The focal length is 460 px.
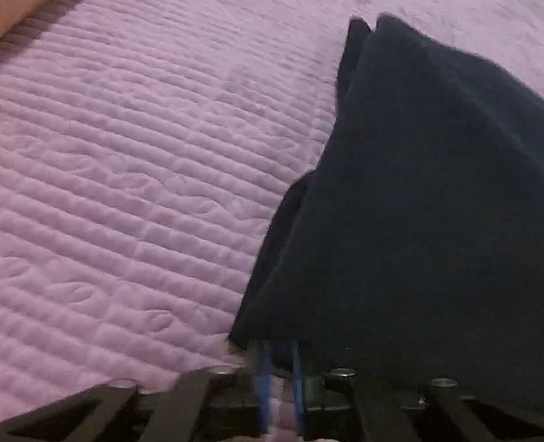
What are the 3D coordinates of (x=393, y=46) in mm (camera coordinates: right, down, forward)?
(71, -103, 251)

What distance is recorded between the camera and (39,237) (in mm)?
195

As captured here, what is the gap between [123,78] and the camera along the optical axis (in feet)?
0.878

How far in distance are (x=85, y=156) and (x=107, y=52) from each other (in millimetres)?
93

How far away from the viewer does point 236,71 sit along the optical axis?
0.303 meters

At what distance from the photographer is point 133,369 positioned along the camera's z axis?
172 millimetres

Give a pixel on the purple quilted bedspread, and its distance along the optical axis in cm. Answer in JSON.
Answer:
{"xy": [65, 182], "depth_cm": 21.5}

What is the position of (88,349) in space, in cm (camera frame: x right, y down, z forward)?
(-7.5, 5.1, 17.1)

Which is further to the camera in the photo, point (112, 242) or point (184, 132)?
point (184, 132)

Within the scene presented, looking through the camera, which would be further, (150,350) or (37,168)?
(37,168)

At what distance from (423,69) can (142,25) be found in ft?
0.647

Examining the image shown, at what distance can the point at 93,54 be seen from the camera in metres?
0.273

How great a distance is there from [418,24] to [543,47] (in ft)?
1.143

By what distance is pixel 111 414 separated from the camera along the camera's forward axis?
0.080 meters

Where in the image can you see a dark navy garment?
[499, 196]

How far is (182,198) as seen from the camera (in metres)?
0.230

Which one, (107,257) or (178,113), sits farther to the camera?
(178,113)

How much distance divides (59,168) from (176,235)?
0.073 metres

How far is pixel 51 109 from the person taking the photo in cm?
23.9
